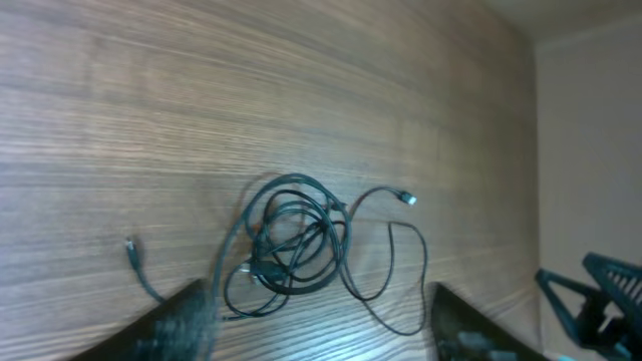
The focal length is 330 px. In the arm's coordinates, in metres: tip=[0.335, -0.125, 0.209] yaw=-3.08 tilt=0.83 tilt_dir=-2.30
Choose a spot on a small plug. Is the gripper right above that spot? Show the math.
Small plug: pixel (406, 197)
Where the gripper would land: (156, 238)
Offset right in the image: about 0.332 m
Offset up in the image: about 0.046 m
Image right, in the arm's axes = (cos(yaw), sin(yaw)) = (cos(-3.08), sin(-3.08)) = (-0.998, -0.062)
Image up, in the arm's axes = (-sin(yaw), cos(yaw)) = (0.062, -0.998)
Move = offset right * image right + offset up * image up = 0.332 * (-0.998, -0.062) + 0.046 * (0.062, -0.998) = (-0.328, -0.066) m
New position = tip + move = (0.335, -0.125) + (-0.328, -0.066) = (0.007, -0.191) m
Distance to move = sqrt((-0.328)^2 + (-0.066)^2) = 0.335 m
Lined up (within 0.02 m)? 0.335 >= 0.02, so no
